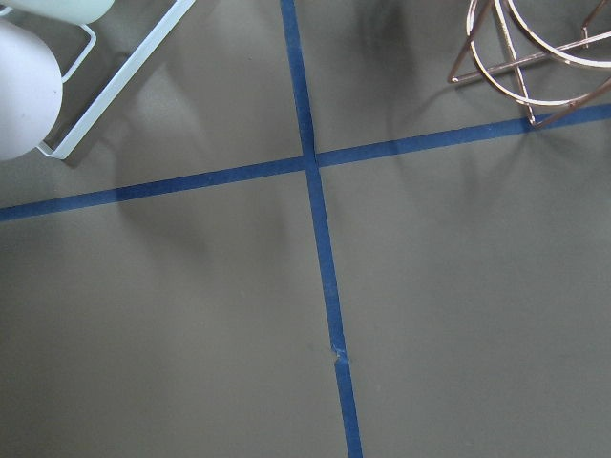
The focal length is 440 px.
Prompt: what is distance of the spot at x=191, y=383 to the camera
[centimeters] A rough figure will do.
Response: Roughly 32 cm

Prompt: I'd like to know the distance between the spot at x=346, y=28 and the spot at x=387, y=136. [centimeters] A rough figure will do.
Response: Roughly 8 cm

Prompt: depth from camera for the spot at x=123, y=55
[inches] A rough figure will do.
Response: Roughly 13 in

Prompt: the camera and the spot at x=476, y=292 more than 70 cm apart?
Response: No

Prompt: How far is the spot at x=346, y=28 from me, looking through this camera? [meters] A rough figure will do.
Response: Roughly 0.30 m

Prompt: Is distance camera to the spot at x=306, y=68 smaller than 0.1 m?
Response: No

